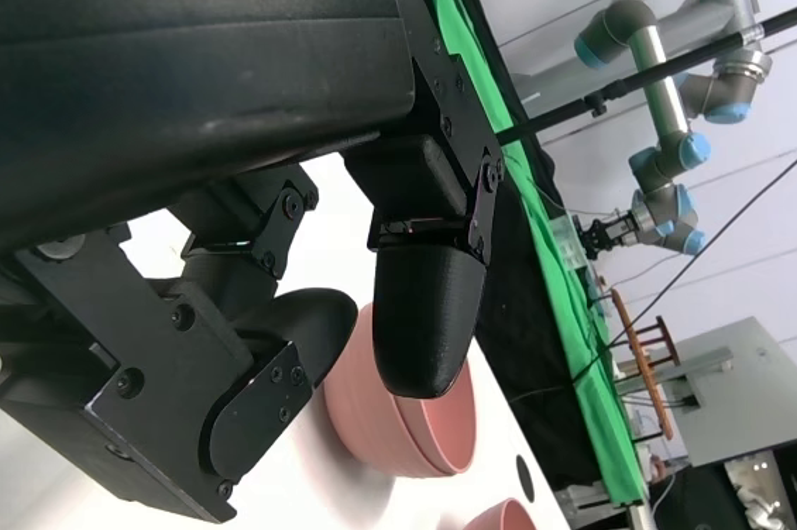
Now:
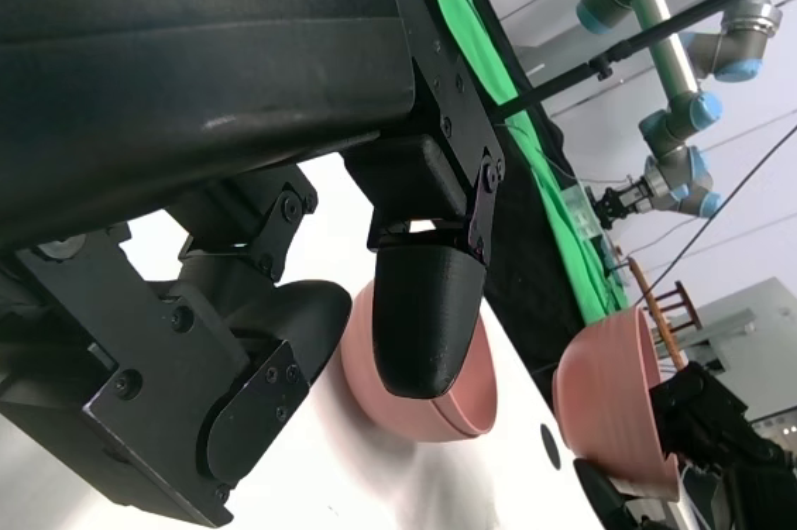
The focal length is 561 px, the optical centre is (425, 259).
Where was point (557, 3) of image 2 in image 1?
[556, 35]
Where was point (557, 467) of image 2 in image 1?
[531, 499]
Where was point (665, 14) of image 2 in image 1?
[660, 56]
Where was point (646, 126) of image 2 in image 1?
[636, 161]
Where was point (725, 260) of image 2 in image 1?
[706, 296]
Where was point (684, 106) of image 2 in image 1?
[674, 145]
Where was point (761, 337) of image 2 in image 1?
[737, 375]
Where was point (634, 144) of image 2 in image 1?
[623, 178]
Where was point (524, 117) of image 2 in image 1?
[517, 147]
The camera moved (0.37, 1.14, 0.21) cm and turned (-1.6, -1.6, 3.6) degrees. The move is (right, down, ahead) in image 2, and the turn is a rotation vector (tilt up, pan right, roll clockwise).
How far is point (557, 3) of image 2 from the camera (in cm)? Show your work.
Same point in image 1: (556, 35)
Lens distortion: small
Corrected for the turn = (556, 35) rotated by (1.6, 1.6, -3.6) degrees = (559, 7)
Disparity in y = 7 - 3 = 4 px, too small to triangulate
Depth by eye ~ 210.6 cm
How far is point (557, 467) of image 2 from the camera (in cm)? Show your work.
Same point in image 1: (531, 499)
Lens distortion: small
Corrected for the turn = (531, 499) rotated by (1.6, 1.6, -3.6) degrees = (560, 475)
Disparity in y = 475 - 467 = 8 px, too small to triangulate
Depth by eye ~ 71.7 cm
